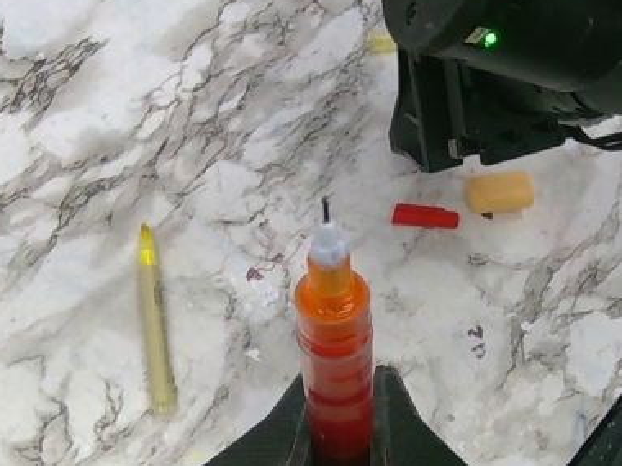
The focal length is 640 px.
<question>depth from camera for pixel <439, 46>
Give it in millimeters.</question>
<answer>Pixel <439, 46> sits about 178 mm away.</answer>
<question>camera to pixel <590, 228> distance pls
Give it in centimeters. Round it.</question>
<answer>Roughly 41 cm from the viewpoint.</answer>
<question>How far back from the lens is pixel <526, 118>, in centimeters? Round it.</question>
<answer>About 29 cm.</answer>
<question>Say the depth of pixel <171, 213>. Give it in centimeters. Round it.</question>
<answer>Looks like 38 cm.</answer>
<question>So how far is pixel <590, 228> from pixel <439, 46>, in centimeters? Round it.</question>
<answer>The distance is about 28 cm.</answer>
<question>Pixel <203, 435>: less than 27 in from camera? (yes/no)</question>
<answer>yes</answer>
